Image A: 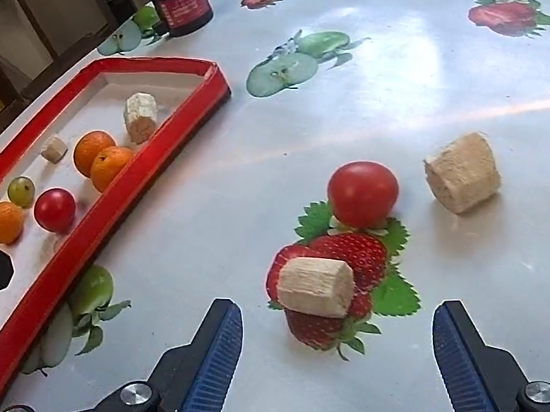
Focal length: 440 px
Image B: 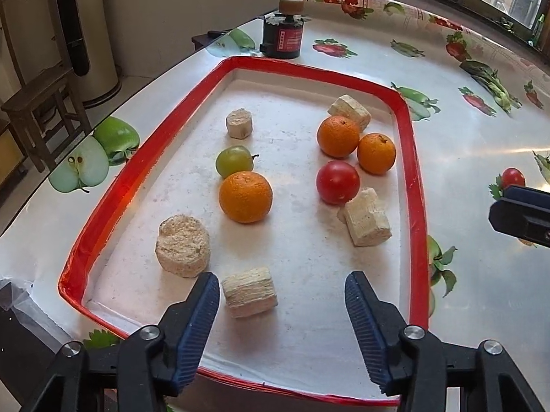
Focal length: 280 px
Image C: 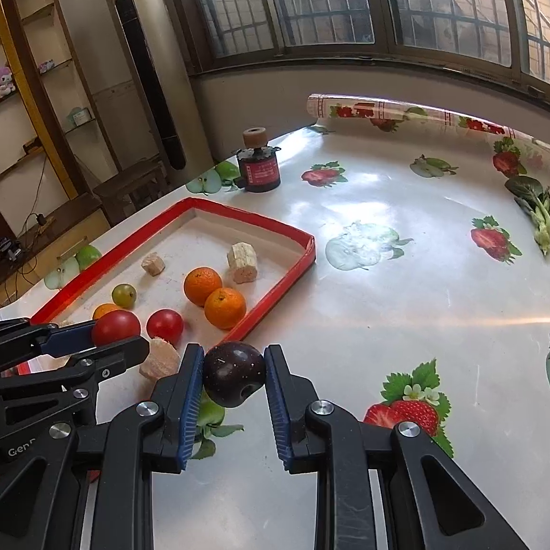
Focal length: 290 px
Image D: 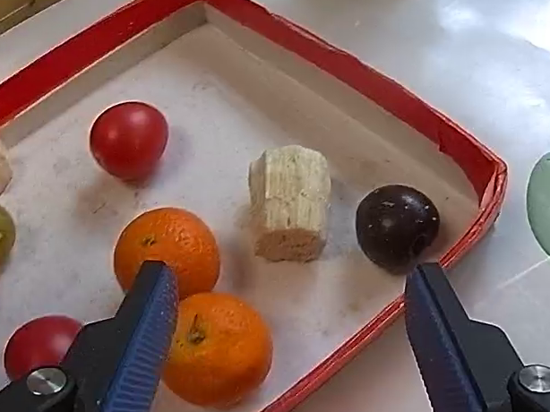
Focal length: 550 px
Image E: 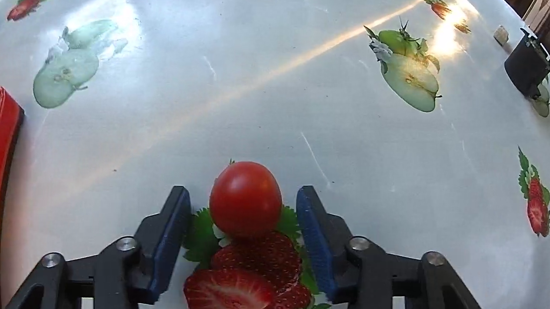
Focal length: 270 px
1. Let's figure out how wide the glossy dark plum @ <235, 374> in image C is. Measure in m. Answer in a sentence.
My estimate is 0.028 meters.
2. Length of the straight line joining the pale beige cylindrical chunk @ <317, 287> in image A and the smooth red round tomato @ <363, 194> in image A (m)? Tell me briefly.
Roughly 0.049 meters in a straight line.
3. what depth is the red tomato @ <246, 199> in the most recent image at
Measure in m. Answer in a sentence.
The camera is 0.103 meters from the red tomato @ <246, 199> in the most recent image.
